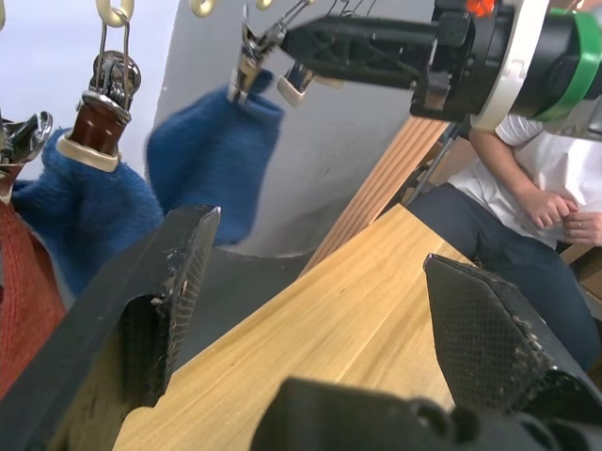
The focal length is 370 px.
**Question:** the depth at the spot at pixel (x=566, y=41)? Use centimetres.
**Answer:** Seen from the camera, the spot at pixel (x=566, y=41) lies at a depth of 16.2 centimetres.

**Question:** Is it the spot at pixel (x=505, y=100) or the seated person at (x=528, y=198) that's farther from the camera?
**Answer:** When the spot at pixel (x=505, y=100) and the seated person at (x=528, y=198) are compared by camera distance, the farther is the seated person at (x=528, y=198).

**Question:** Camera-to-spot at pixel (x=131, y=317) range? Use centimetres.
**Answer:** The image puts the spot at pixel (x=131, y=317) at a depth of 6.3 centimetres.

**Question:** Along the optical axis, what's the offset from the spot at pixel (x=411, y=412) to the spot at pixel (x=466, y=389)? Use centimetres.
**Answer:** Subtracting the depth of the spot at pixel (x=411, y=412) from that of the spot at pixel (x=466, y=389) gives 2.8 centimetres.

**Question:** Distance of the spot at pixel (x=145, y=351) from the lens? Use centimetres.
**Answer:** The distance between the camera and the spot at pixel (x=145, y=351) comes out to 6.6 centimetres.

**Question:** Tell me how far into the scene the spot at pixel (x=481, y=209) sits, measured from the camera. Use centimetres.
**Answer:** The estimated depth of the spot at pixel (x=481, y=209) from the camera is 96.0 centimetres.

